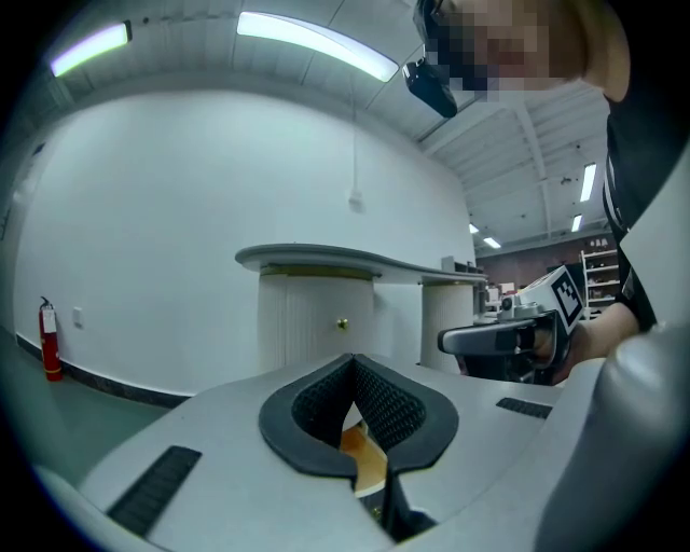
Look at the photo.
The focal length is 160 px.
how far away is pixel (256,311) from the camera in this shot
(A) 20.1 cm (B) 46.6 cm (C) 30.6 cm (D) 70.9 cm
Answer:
(D) 70.9 cm
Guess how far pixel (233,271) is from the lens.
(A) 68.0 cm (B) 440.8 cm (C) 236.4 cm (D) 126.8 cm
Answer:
(A) 68.0 cm
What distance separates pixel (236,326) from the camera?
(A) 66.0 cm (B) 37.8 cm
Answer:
(A) 66.0 cm
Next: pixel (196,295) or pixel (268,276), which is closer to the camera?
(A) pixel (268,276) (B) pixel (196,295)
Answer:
(A) pixel (268,276)
